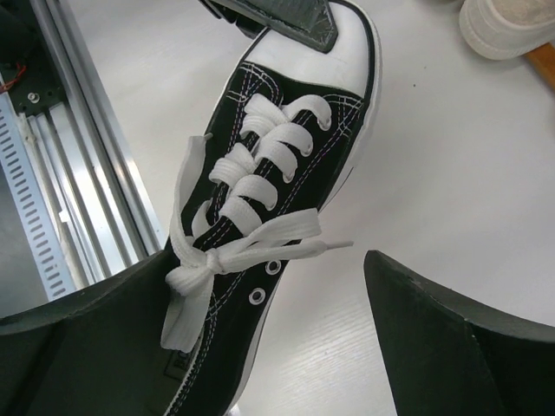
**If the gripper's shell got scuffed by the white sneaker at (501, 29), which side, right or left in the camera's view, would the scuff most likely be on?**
right

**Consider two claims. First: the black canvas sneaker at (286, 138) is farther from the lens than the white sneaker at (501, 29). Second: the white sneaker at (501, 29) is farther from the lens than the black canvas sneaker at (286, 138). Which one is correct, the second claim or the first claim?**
the second claim

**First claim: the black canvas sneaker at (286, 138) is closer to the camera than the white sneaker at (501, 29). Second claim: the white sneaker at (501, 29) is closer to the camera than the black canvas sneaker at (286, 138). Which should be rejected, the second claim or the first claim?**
the second claim

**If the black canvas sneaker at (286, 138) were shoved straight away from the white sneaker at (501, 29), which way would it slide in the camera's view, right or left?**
left

